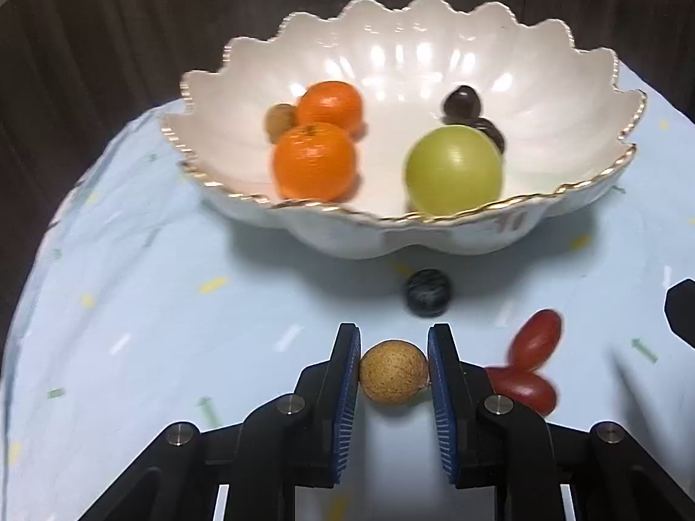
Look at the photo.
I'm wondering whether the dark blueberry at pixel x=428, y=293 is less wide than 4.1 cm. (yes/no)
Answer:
Yes.
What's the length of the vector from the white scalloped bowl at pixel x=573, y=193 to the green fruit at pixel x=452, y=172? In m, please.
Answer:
0.052
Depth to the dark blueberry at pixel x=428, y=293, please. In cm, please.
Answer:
15.5
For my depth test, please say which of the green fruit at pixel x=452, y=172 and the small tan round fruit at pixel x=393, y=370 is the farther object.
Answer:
green fruit
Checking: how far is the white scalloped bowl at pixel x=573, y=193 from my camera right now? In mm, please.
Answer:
130
